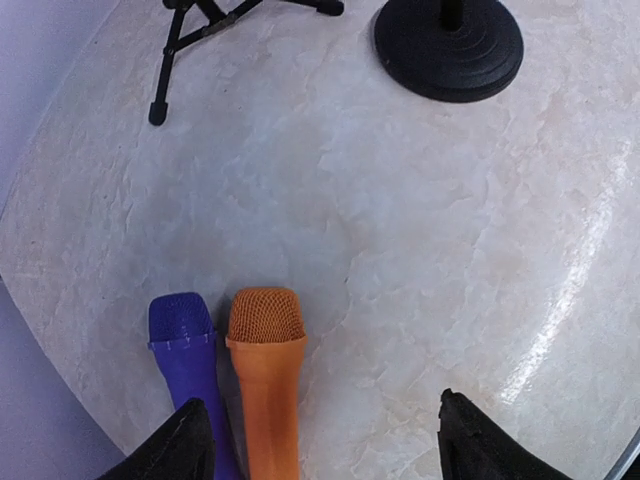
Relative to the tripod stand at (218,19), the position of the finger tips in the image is lower.
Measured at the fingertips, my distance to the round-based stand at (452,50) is 23.7cm.
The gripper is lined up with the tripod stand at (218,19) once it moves 9.0cm left and 14.7cm up.
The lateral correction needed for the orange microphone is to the left.
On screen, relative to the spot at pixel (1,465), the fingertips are higher.
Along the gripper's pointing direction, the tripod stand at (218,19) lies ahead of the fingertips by 25.7cm.
